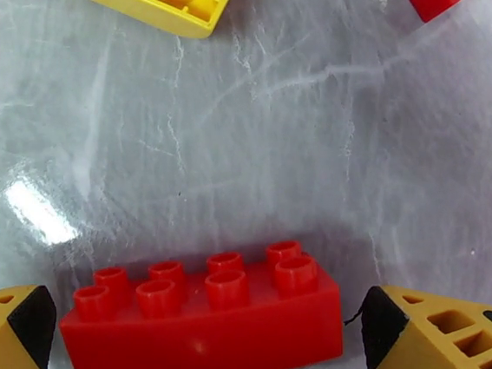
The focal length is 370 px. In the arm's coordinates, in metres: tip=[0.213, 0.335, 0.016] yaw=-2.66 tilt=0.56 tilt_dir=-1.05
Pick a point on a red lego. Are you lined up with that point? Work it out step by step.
Red lego: pixel (239, 319)
Going straight down, the gripper lands at: (212, 313)
Offset right in the image ≈ 0.006 m
Offset up in the image ≈ 0.008 m
Image right, in the arm's axes = (cos(yaw), sin(yaw)) = (cos(-2.66), sin(-2.66)) = (-0.886, -0.463)
Image up, in the arm's axes = (-sin(yaw), cos(yaw)) = (0.463, -0.886)
Move = offset right × image right + offset up × image up = 0.006 × (-0.886, -0.463) + 0.008 × (0.463, -0.886) = (-0.002, -0.010) m
New position = tip + move = (0.213, 0.335) + (-0.002, -0.010) = (0.211, 0.325) m
Length of the move = √((-0.002)² + (-0.010)²) = 0.010 m
Lined up (within 0.02 m)? 0.010 < 0.02, so yes
